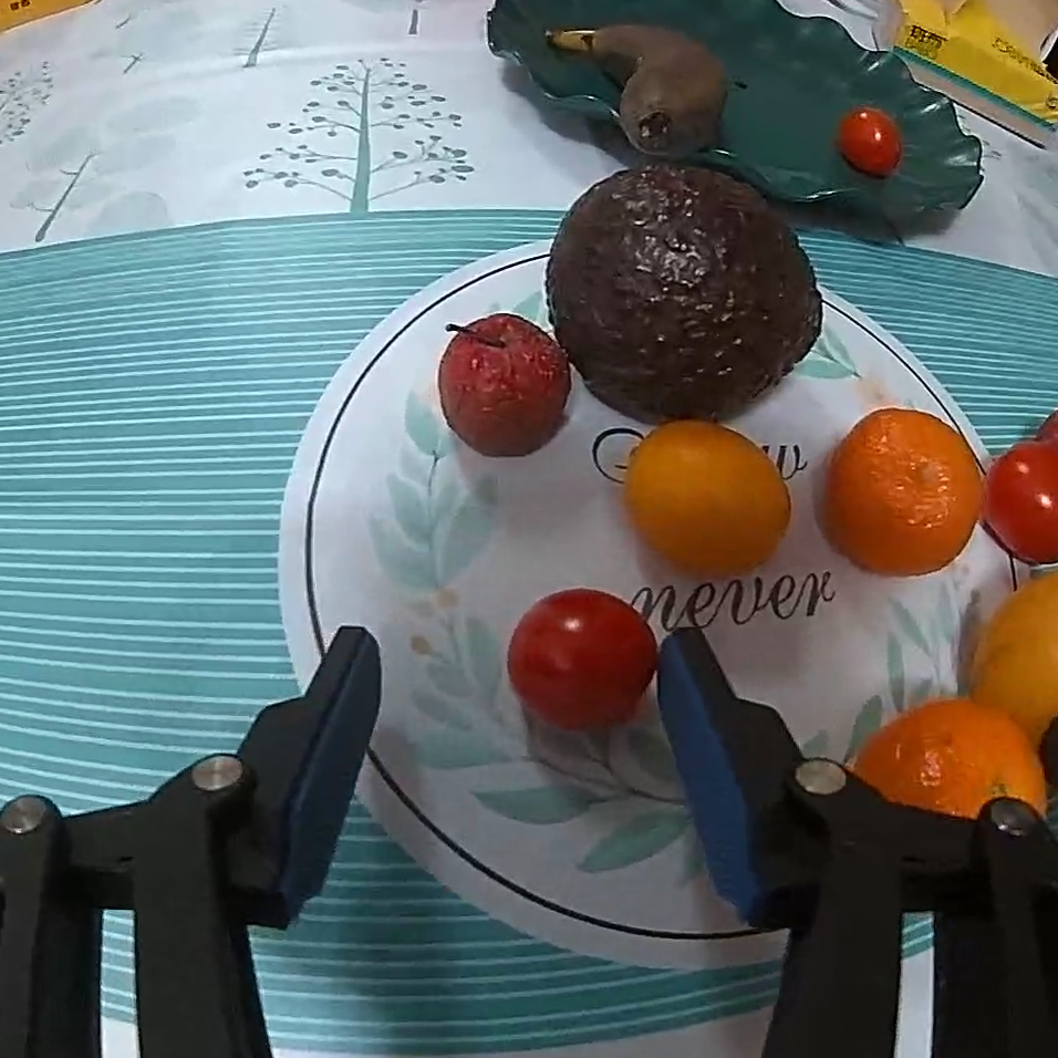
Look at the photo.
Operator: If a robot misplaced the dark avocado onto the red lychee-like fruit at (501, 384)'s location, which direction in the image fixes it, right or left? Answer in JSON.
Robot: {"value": "right"}
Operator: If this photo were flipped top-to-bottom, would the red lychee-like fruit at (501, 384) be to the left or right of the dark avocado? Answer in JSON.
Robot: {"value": "left"}
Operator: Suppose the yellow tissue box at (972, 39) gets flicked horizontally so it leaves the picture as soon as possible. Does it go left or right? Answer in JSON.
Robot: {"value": "right"}
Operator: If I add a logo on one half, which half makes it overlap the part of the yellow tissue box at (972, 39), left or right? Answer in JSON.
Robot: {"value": "right"}
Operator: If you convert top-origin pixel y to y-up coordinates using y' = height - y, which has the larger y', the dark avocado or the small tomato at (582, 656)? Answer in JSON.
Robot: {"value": "the dark avocado"}
